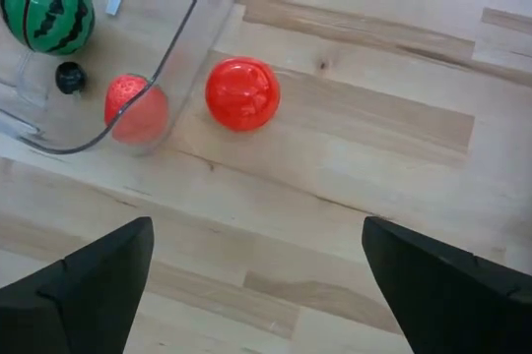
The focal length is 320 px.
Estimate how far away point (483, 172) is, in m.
0.244
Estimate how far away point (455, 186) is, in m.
0.245
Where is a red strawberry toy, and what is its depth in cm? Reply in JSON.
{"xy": [141, 126], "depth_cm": 22.9}
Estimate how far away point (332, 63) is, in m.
0.257
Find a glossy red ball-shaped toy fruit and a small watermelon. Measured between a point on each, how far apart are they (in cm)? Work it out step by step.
Glossy red ball-shaped toy fruit: pixel (241, 87), depth ≈ 22.2 cm
Small watermelon: pixel (48, 24), depth ≈ 21.8 cm
Offset in the image plane ≈ 14.0 cm
Depth offset = 22.2 - 21.8 = 0.4 cm
Straight-line distance = √(offset in the image plane² + depth offset²) = √(14.0² + 0.4²) = 14.0 cm
